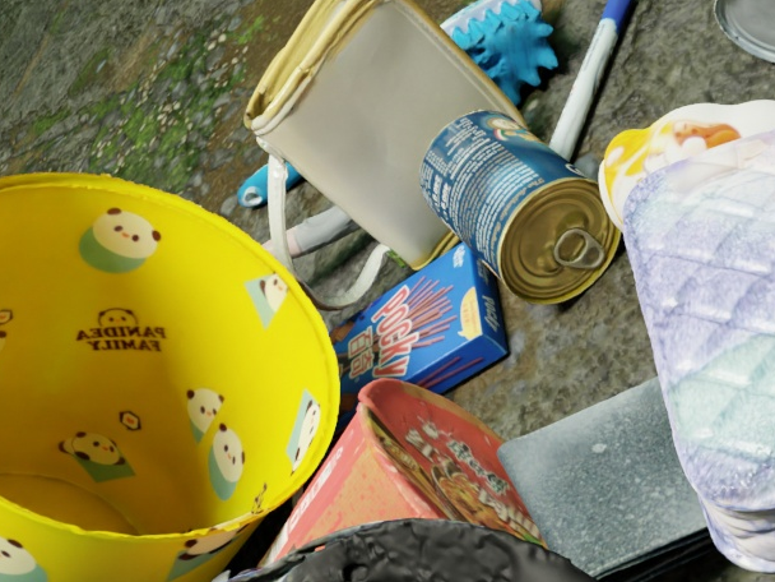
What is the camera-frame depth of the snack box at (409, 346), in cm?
72.4
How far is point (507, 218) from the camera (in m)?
0.634
